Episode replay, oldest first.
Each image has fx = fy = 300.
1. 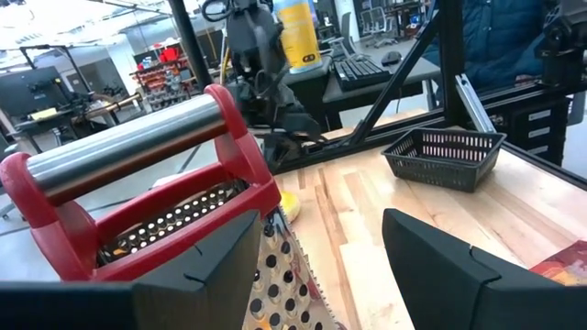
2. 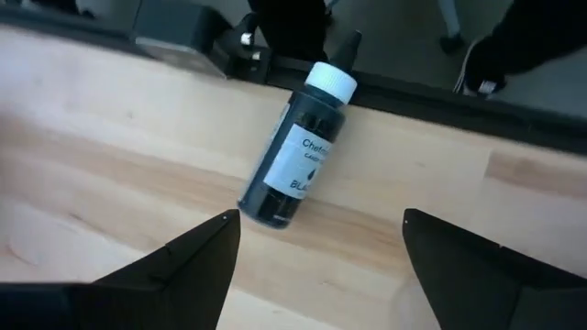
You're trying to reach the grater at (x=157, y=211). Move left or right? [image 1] left
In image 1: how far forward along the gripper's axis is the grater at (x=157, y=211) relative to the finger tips 8.4 centimeters
